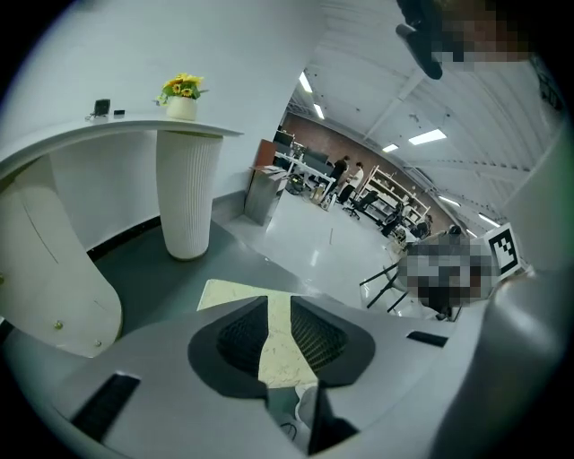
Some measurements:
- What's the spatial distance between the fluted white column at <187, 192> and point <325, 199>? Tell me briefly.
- I get 3.3 metres.
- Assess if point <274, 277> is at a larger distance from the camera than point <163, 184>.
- Yep.
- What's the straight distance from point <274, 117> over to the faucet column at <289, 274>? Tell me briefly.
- I don't see the faucet column anywhere in the frame.
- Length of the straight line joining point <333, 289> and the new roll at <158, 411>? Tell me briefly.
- I don't see the new roll anywhere in the frame.
